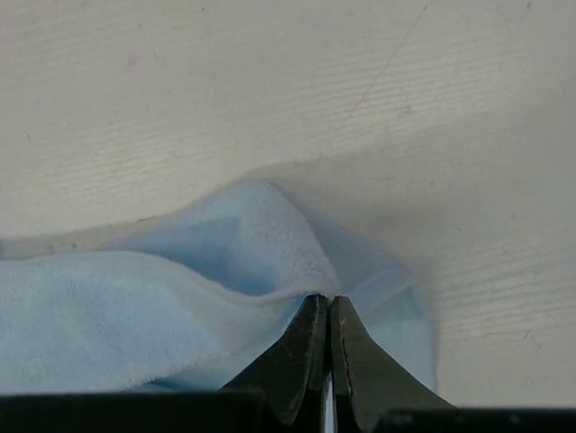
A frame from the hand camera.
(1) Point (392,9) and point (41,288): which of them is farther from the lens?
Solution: point (41,288)
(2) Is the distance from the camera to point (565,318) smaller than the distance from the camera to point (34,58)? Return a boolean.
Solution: true
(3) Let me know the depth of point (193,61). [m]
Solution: 0.273
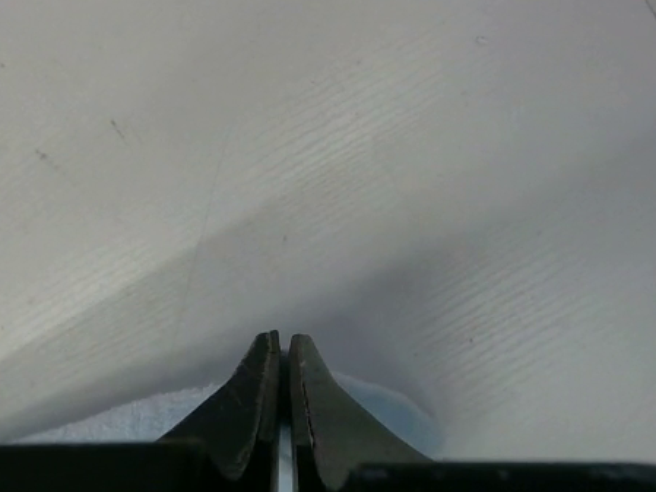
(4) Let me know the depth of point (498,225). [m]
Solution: 0.262
